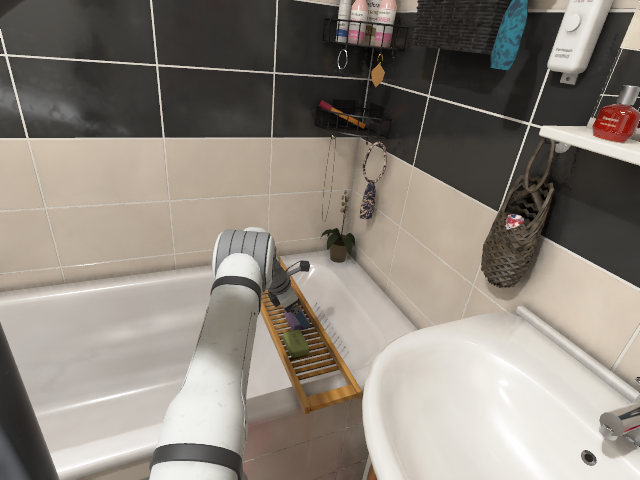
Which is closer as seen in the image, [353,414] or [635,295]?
[635,295]

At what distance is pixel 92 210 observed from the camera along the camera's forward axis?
1.158 m

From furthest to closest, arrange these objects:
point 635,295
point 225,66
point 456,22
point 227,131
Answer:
point 227,131 > point 225,66 > point 456,22 > point 635,295

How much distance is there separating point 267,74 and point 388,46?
36.9cm

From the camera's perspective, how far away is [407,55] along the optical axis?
111.0 cm

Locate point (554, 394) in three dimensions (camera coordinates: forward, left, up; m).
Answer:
(0.649, -0.397, -0.262)

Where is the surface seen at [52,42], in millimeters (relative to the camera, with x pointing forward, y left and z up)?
(939, 655, 484)

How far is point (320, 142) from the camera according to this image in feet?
4.425

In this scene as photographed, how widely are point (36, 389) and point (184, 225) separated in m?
0.714

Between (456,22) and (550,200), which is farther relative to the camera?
(456,22)

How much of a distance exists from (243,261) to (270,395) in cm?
49.5

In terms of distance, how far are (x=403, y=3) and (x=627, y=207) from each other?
0.825m

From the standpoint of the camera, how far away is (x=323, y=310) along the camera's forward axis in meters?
1.389

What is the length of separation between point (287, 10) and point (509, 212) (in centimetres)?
83.7

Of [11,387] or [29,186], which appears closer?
[11,387]

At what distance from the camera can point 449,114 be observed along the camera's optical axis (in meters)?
0.983

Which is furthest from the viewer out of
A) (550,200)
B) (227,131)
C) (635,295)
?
(227,131)

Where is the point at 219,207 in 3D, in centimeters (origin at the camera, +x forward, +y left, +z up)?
(131.4, 34.4, 11.1)

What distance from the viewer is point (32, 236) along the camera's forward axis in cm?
112.6

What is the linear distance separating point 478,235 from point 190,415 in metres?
0.778

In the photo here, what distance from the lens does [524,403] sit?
67.8 cm

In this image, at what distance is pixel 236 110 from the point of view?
118.6cm

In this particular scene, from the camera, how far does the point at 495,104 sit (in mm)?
853
